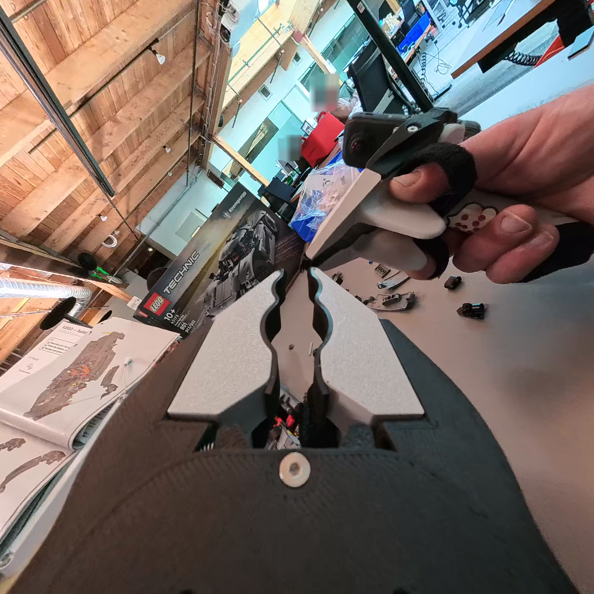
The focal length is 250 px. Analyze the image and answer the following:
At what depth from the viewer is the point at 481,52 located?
1.10 metres

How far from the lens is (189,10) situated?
12.223ft

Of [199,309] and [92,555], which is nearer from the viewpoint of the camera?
[92,555]

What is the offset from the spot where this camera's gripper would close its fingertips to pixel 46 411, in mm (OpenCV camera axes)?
(-388, 193, 234)

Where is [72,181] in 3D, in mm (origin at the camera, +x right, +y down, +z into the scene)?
(-3336, -1715, 3698)

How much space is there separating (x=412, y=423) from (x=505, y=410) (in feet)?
0.51

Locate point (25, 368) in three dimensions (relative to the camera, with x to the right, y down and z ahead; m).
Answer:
(-0.532, 0.139, 0.488)

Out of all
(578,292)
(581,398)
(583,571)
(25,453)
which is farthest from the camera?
(25,453)

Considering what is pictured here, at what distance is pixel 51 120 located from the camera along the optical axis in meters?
2.47

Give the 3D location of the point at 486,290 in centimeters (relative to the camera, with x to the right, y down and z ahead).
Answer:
(16.9, -0.5, 22.3)

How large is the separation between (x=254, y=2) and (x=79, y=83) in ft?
8.43

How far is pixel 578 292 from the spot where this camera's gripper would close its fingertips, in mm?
193

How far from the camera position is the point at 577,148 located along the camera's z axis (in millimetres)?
124

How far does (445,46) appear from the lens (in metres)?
3.38

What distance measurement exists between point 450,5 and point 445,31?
0.50 metres

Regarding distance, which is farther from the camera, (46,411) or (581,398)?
(46,411)

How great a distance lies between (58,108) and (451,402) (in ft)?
12.74

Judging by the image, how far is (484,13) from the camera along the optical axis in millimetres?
3514

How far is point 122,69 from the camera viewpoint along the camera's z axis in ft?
11.13

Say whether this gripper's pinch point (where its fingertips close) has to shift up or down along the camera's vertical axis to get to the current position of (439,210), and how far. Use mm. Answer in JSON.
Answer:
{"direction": "up", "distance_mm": 36}

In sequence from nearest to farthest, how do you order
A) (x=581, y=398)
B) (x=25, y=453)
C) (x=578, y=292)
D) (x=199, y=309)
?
(x=581, y=398)
(x=578, y=292)
(x=25, y=453)
(x=199, y=309)

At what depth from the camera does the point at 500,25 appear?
3.584 feet

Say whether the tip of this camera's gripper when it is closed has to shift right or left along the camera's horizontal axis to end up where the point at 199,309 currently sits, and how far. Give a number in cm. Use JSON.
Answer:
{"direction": "left", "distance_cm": 23.4}

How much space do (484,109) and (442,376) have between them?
55.7 centimetres

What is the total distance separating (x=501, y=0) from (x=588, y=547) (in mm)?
2234

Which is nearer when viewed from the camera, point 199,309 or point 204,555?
point 204,555

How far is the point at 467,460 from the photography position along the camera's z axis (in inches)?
2.13
